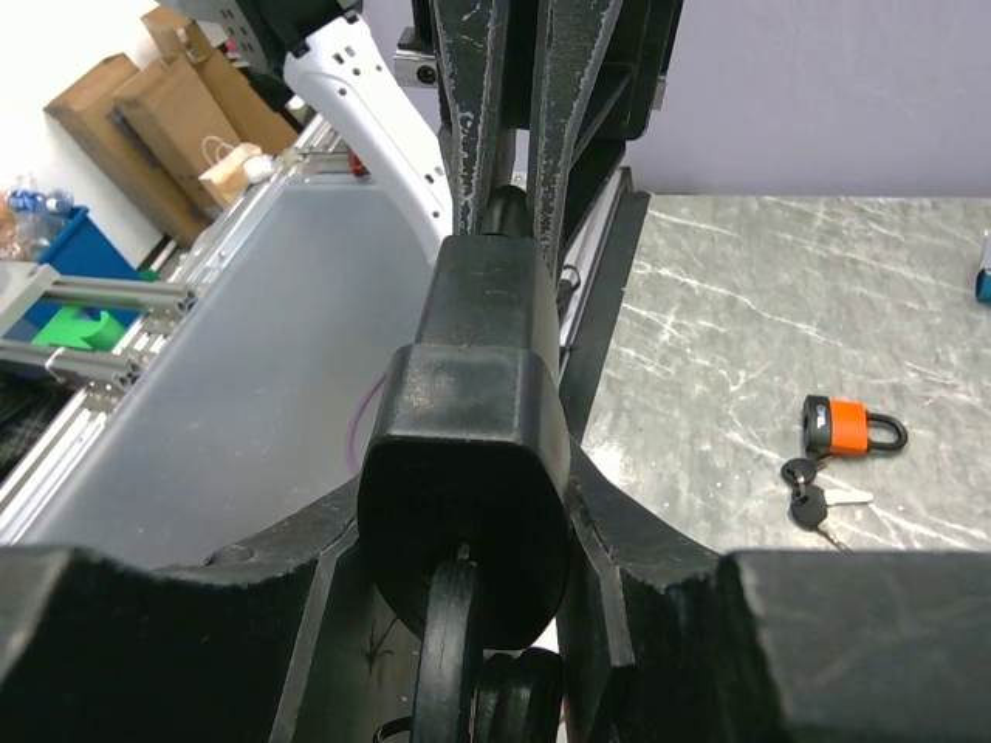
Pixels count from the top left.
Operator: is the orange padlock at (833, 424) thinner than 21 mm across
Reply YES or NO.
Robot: NO
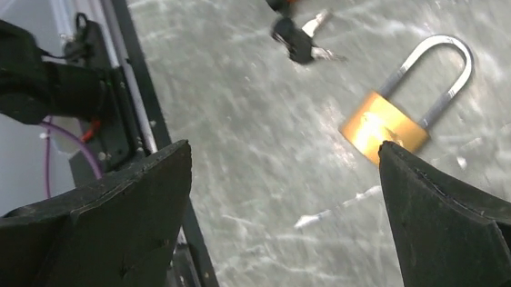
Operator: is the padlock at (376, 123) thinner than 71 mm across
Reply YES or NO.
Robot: YES
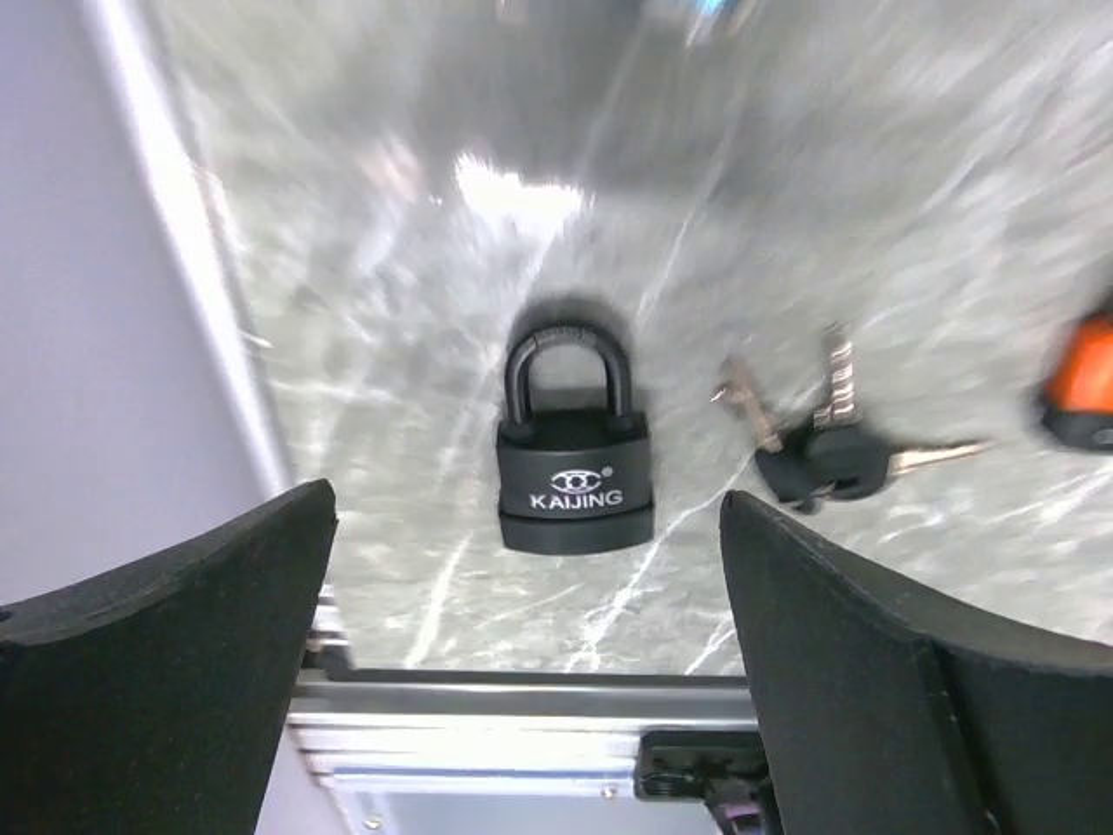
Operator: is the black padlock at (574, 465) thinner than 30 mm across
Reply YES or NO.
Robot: NO
